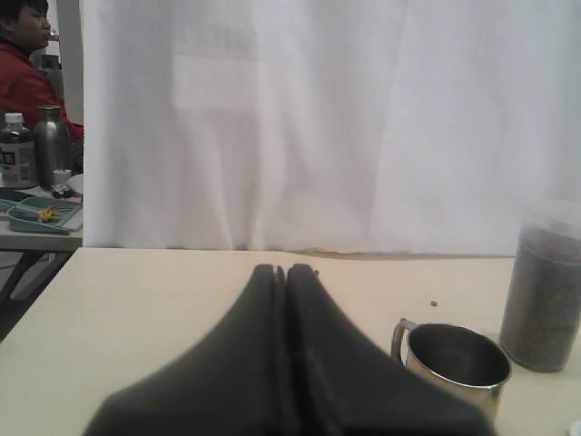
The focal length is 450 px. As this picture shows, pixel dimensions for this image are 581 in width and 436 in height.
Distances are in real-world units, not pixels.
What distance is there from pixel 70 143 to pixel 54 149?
0.119 ft

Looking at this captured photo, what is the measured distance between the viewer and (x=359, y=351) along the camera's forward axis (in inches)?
2.94

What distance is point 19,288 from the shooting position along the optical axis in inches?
33.72

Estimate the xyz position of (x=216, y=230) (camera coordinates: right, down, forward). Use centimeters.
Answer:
(-11.1, 5.0, 68.7)

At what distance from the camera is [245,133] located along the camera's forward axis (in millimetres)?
638

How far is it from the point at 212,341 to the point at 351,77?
0.59 m

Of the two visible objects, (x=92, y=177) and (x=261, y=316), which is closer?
(x=261, y=316)

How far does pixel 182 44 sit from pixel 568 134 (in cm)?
60.0

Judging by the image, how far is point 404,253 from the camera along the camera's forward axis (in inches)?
28.72

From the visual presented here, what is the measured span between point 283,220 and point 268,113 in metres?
0.17

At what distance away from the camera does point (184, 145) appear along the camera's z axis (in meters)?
0.64

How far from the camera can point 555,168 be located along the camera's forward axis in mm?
724

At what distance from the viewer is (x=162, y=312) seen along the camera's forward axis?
20.90 inches

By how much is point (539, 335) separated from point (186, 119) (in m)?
0.50

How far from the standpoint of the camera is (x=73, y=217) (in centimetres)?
77.5

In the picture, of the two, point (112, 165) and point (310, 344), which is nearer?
point (310, 344)

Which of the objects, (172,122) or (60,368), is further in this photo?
(172,122)

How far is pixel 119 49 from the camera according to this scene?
23.44 inches

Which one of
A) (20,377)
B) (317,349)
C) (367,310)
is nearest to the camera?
(317,349)

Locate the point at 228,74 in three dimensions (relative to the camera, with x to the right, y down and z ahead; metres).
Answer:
(-0.083, -0.168, 0.613)

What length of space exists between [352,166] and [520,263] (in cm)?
26.6

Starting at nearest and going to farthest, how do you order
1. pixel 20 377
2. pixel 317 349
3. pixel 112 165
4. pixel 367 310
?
1. pixel 317 349
2. pixel 20 377
3. pixel 367 310
4. pixel 112 165

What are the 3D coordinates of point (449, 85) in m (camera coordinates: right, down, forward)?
(0.234, -0.162, 0.653)
